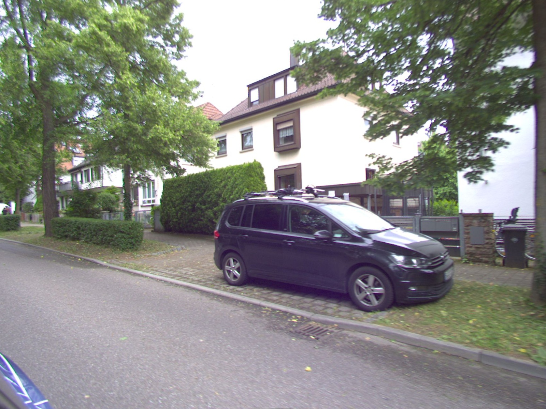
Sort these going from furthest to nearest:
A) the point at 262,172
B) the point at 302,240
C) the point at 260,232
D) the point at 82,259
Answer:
the point at 262,172 > the point at 82,259 > the point at 260,232 > the point at 302,240

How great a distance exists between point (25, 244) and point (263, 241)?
46.4ft

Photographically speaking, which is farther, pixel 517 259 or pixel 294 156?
pixel 294 156

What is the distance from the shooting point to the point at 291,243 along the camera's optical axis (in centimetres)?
554

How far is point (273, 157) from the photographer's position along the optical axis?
19057mm

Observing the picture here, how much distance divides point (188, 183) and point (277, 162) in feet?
17.1

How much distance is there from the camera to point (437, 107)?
12.8 ft

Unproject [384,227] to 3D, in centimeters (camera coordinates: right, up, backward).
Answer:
(175, -35, -530)

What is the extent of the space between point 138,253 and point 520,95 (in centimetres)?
1026

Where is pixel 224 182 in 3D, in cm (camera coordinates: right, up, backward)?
(-197, 88, -1399)

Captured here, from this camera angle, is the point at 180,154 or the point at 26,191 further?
the point at 26,191

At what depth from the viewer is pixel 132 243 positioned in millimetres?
10841

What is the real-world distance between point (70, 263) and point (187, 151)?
4.85m

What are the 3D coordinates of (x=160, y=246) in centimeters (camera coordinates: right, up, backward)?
(-404, -145, -1233)

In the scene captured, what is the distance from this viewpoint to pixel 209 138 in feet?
37.4

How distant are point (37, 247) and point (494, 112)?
51.6 feet

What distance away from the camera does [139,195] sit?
28.7m

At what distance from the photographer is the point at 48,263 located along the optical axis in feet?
32.5

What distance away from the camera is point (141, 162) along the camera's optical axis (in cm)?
944

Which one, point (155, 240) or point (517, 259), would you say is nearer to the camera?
point (517, 259)

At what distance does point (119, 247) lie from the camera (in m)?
10.6

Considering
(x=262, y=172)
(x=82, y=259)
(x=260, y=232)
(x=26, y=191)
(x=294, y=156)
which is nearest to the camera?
(x=260, y=232)

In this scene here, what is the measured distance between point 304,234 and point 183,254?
21.2 ft
